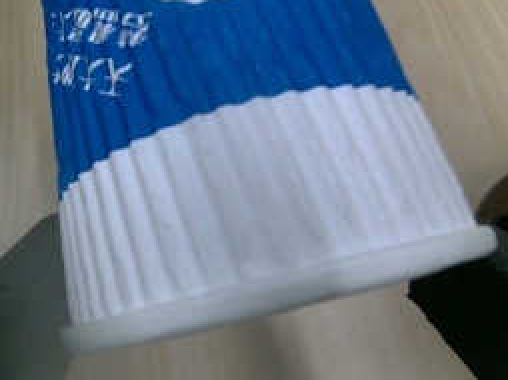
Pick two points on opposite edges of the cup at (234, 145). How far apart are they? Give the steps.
Physical span ≈ 5.5 cm
Opposite edges: (59, 157), (432, 133)
Span in pixels = sqrt((432 - 59)^2 + (157 - 133)^2) = 374 px
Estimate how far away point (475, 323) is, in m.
0.078
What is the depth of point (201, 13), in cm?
6.0
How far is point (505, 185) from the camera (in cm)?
16.9
